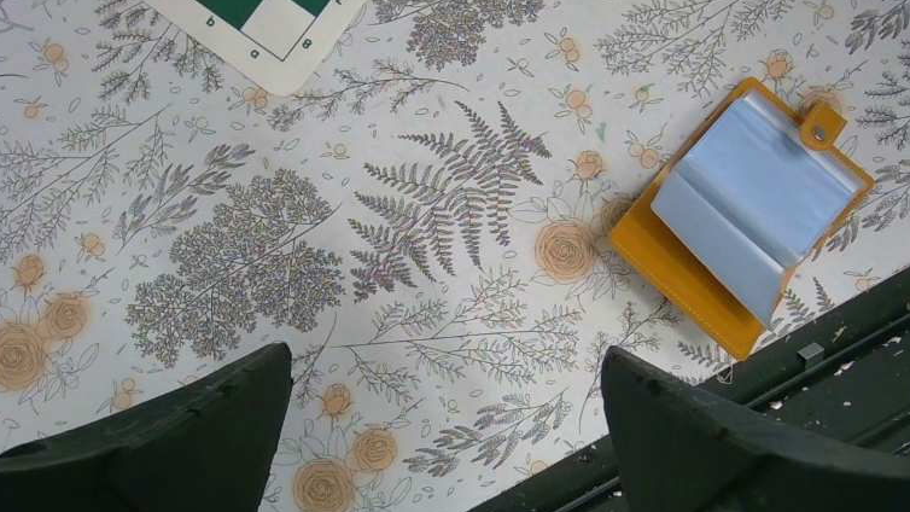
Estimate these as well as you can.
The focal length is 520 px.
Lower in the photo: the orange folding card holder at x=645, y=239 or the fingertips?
the fingertips
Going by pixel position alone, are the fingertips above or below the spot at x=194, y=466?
above
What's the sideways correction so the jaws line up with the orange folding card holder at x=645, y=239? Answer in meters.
right 0.112 meters
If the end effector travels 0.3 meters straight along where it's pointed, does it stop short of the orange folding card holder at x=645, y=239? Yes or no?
no
